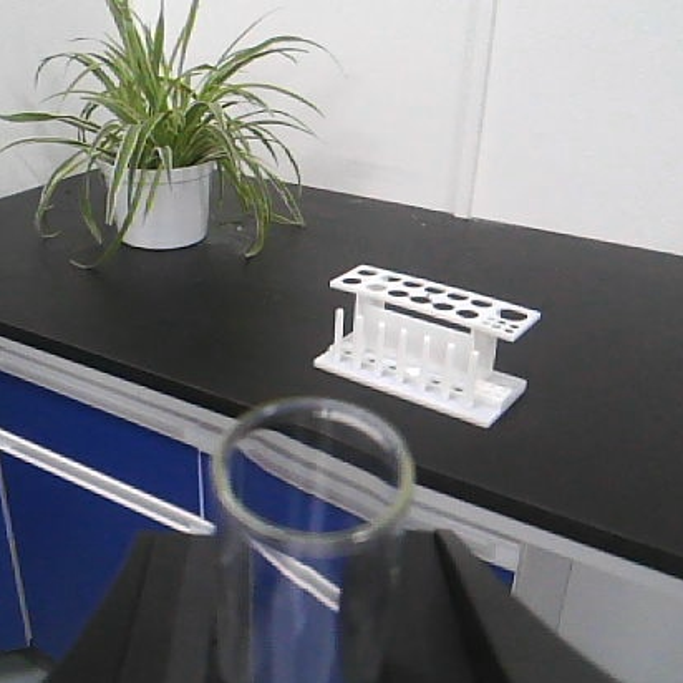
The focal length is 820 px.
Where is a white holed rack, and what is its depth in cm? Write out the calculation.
Location: (420, 343)
Opposite edges: (409, 400), (442, 285)
Size in pixels = √((442 − 409)² + (400 − 285)²) = 120 px
Real size ≈ 13.2 cm
Depth = focal length × real size / size in pixels = 820 × 13.2 / 120 = 90.2 cm
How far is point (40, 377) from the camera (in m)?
1.091
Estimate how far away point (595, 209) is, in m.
1.306
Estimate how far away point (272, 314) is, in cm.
106.1
